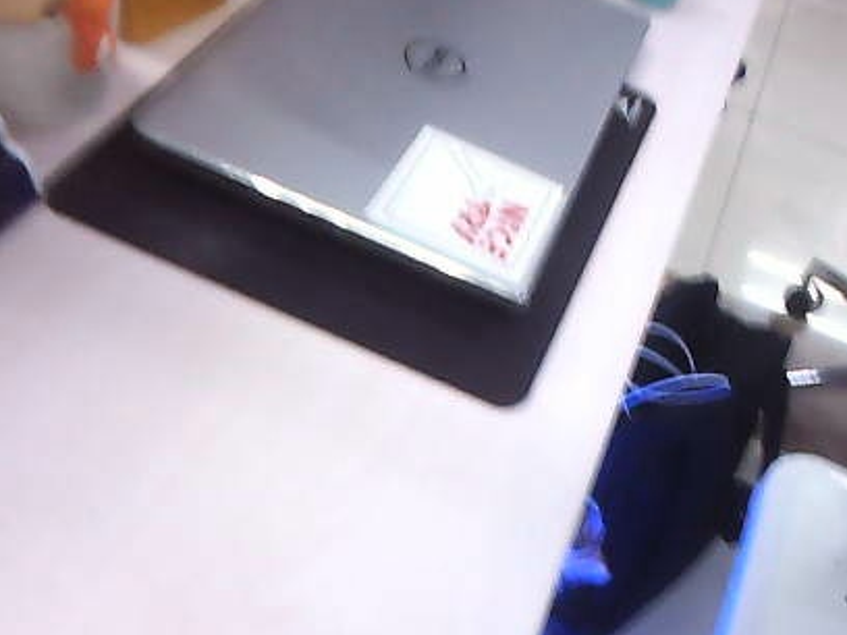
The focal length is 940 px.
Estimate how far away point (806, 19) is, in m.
2.54
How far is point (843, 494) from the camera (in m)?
0.50
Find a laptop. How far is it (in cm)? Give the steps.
Pixel: (416, 94)
Edges: (246, 14), (583, 165)
Size in the image = sqrt((583 - 246)^2 + (165 - 14)^2) = 369 px
Actual size: about 22.8 cm
Distance from the camera = focal length * actual size / size in the image = 940 * 22.8 / 369 = 58.1 cm
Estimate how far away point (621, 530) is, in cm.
109.7
